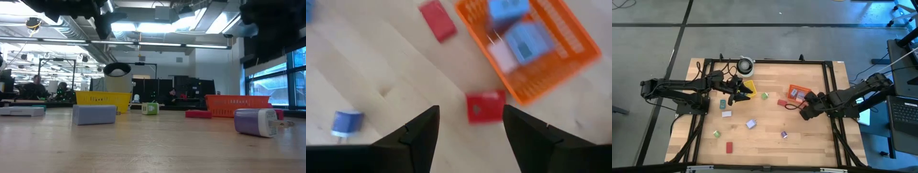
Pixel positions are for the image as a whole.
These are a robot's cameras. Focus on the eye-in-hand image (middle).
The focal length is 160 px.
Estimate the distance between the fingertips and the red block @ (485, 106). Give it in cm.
about 10.6 centimeters

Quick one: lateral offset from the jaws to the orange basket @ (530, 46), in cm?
right by 7.8 centimeters

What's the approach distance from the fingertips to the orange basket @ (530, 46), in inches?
about 3.9 inches

